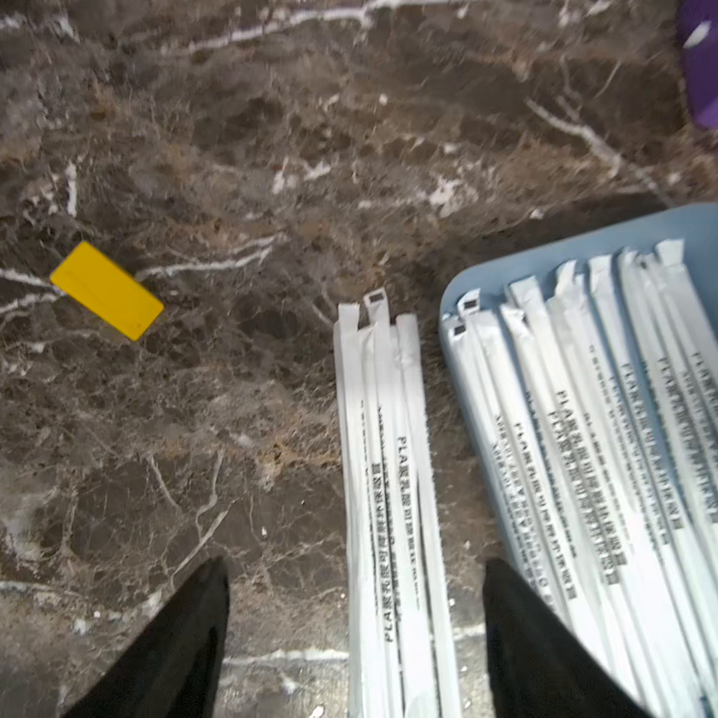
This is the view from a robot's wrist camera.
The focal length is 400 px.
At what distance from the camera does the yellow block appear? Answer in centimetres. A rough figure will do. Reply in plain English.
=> 24 cm, roughly.
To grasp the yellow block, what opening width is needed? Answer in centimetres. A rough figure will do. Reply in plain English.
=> It measures about 3 cm.
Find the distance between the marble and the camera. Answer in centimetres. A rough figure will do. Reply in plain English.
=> Estimated at 29 cm.
